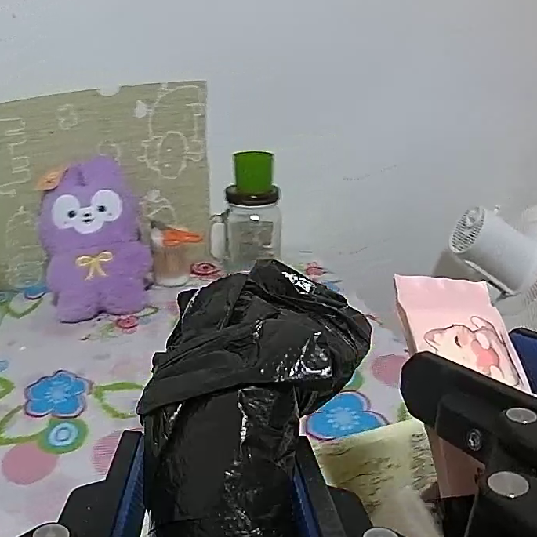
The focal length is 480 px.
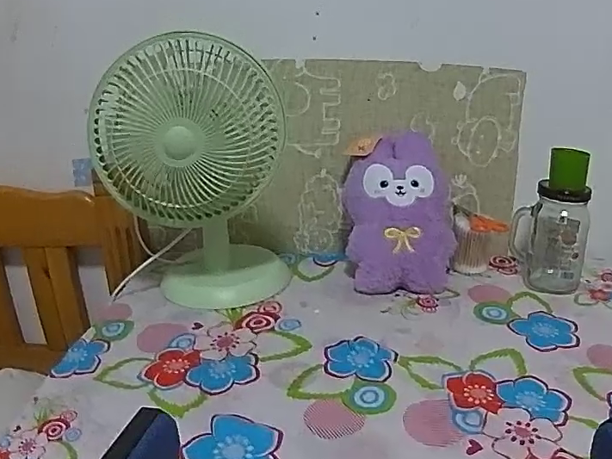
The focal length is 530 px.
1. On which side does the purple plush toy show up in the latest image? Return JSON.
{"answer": "right"}
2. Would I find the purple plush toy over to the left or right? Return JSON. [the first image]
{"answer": "left"}
